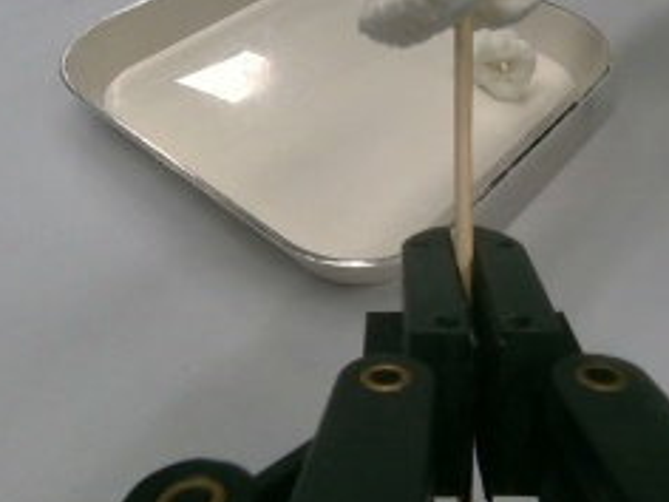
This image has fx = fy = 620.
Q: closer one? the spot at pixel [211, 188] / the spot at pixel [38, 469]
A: the spot at pixel [38, 469]
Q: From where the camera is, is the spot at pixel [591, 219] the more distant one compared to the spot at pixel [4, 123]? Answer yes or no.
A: no
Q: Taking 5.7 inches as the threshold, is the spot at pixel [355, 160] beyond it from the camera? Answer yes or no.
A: yes
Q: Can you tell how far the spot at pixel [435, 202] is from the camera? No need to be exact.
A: 7 inches
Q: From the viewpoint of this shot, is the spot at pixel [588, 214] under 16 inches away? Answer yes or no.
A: yes
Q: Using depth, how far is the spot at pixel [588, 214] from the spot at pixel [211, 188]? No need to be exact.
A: 4 inches
